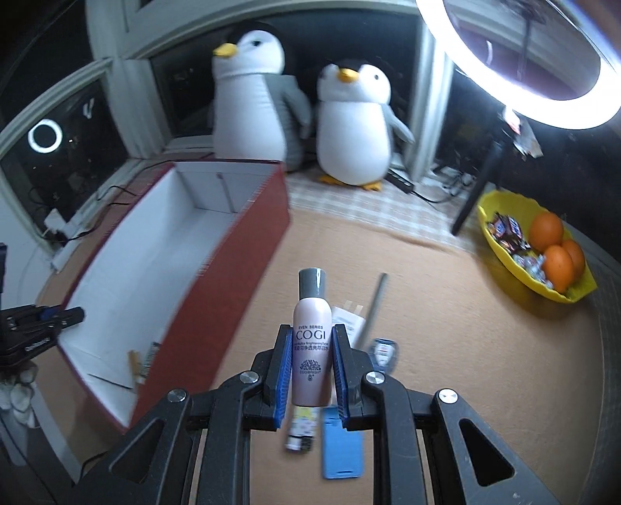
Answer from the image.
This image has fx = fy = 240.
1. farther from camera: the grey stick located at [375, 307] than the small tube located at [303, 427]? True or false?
true
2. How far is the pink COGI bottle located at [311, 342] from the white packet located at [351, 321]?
around 13.1 centimetres
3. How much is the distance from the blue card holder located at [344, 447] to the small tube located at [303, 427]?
around 4.4 centimetres
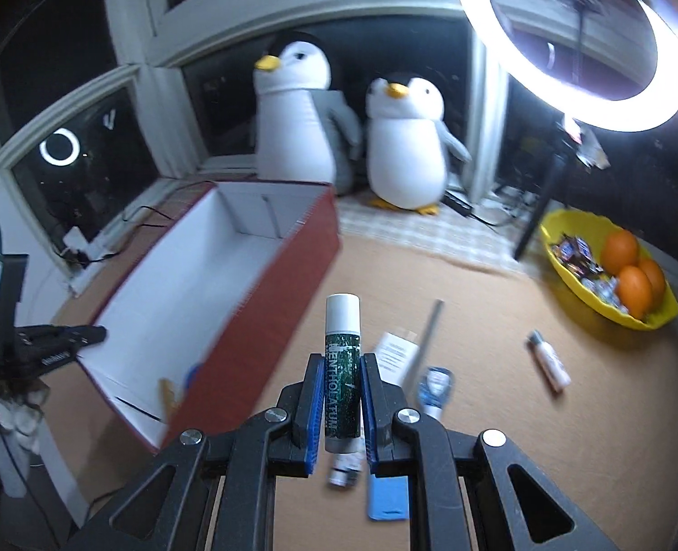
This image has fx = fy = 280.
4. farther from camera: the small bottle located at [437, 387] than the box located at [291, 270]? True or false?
false
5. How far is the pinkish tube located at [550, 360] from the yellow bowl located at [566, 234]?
around 22.4 centimetres
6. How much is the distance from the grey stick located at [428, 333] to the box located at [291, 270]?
around 15.6 centimetres
